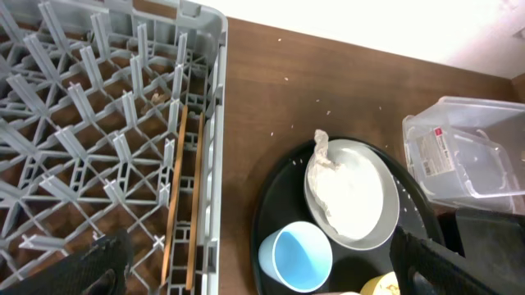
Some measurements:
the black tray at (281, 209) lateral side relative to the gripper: Right
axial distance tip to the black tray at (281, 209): 0.26 m
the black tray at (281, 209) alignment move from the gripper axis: Right 0.03 m and down 0.19 m
